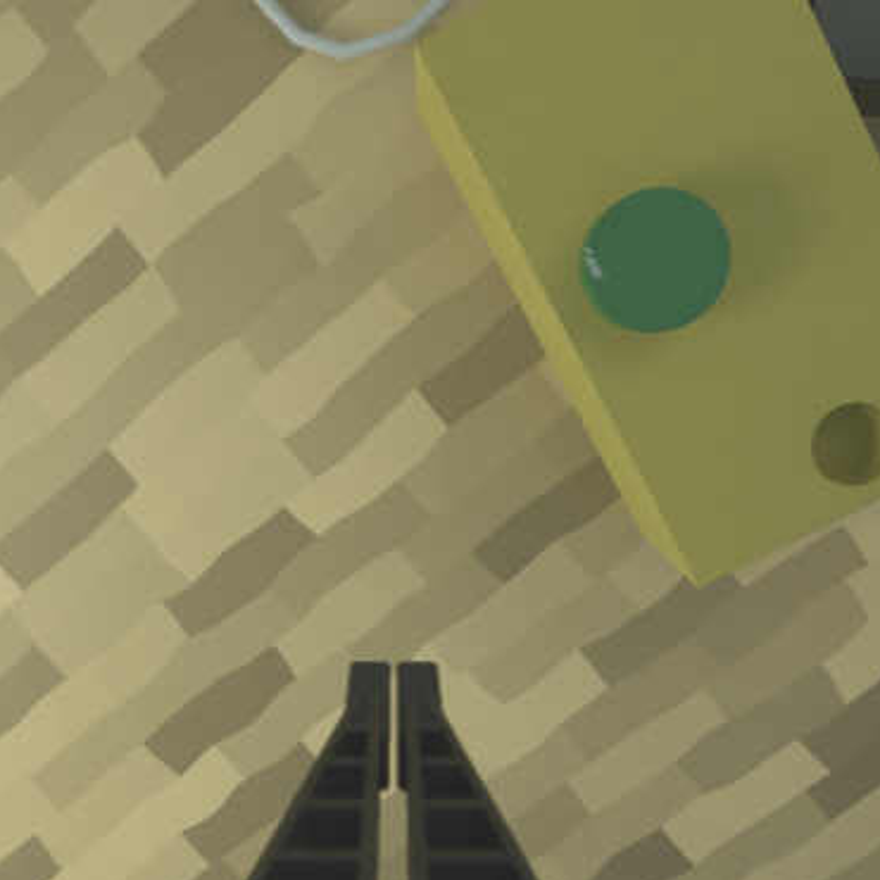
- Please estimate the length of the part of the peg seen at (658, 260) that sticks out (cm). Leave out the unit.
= 1.1
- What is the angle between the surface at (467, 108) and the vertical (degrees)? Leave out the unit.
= 89
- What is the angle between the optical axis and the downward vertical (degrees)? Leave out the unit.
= 8
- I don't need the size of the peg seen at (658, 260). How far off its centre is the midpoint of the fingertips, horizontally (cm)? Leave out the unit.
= 11.0
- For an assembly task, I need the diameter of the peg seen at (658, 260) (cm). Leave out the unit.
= 4.0
